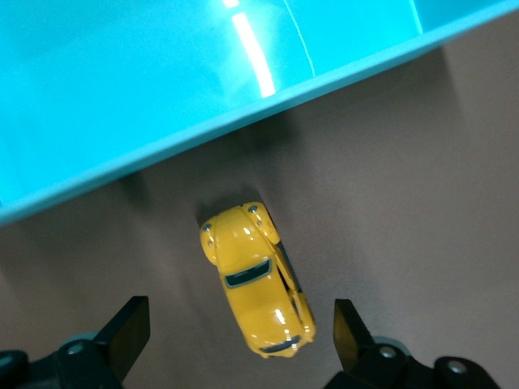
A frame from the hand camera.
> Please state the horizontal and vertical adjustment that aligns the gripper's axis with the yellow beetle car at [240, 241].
Left: 0.002 m, up: 0.035 m
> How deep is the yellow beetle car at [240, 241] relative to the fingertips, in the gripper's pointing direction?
Approximately 0.023 m
